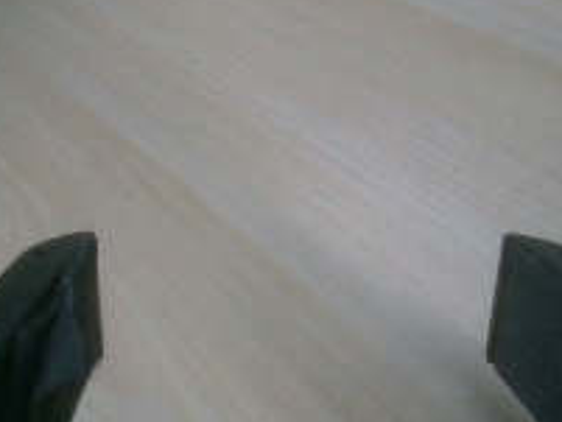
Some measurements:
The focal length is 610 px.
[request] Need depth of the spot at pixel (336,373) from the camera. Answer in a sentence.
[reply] Measured from the camera, the spot at pixel (336,373) is 13.6 centimeters away.
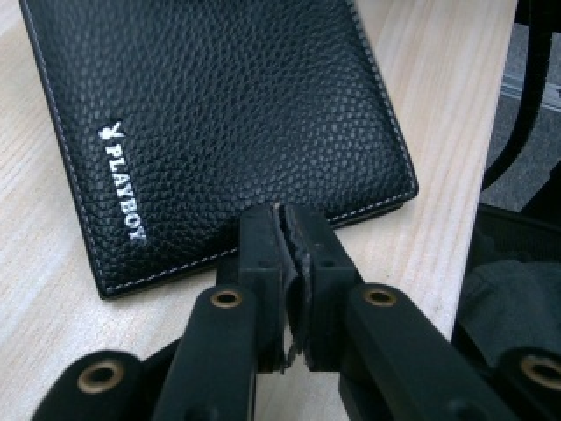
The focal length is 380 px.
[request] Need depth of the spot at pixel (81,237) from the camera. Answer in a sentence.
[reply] Measured from the camera, the spot at pixel (81,237) is 11.3 centimeters away.
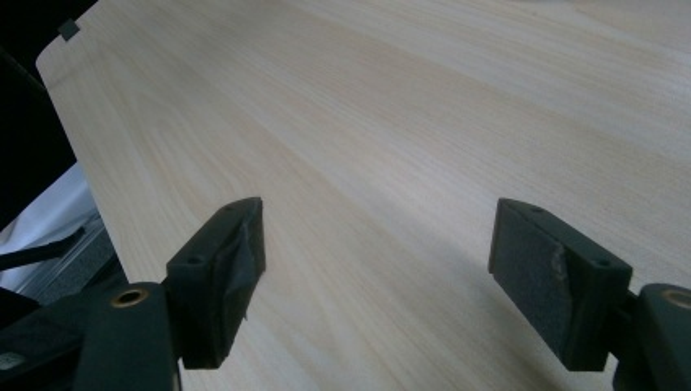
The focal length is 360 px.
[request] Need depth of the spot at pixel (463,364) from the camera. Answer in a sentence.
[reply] Measured from the camera, the spot at pixel (463,364) is 11.8 centimeters away.
